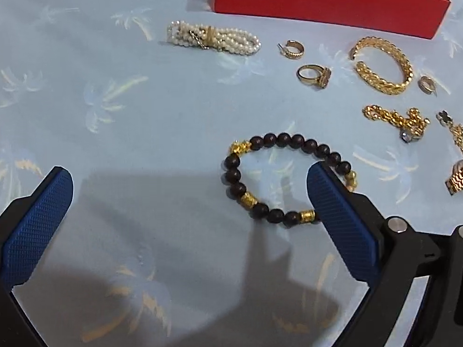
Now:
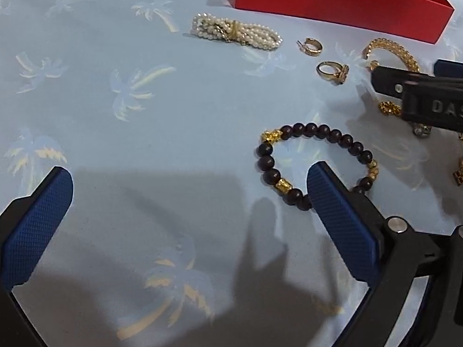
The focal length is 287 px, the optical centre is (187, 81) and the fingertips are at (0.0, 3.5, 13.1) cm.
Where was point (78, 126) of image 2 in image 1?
[53, 139]
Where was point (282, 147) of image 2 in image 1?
[252, 158]
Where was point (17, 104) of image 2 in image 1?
[0, 118]
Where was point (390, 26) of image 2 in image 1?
[382, 23]
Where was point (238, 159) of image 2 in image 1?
[206, 171]
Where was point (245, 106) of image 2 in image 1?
[215, 116]
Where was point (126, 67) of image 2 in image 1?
[101, 78]
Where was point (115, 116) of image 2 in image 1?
[87, 128]
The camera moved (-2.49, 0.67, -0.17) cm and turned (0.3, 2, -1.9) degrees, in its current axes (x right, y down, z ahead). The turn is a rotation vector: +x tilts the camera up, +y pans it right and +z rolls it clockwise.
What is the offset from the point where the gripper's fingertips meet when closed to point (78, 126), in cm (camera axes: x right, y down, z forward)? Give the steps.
Match in image 1: (53, 139)
Lens distortion: too large to triangulate
Depth by eye ≈ 15.9 cm
Right of the camera ≈ -6.4 cm
Down from the camera ≈ 2.6 cm
Offset = (right, down, depth) − fingertips = (-6.4, 2.6, 15.9) − (0.0, 3.5, 13.1) = (-6.4, -0.9, 2.8) cm
Between the fingers? no
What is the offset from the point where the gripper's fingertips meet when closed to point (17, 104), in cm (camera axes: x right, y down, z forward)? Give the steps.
Match in image 1: (0, 118)
Lens distortion: too large to triangulate
Depth by eye ≈ 16.8 cm
Right of the camera ≈ -11.4 cm
Down from the camera ≈ 1.5 cm
Offset = (right, down, depth) − fingertips = (-11.4, 1.5, 16.8) − (0.0, 3.5, 13.1) = (-11.4, -2.0, 3.7) cm
Between the fingers? no
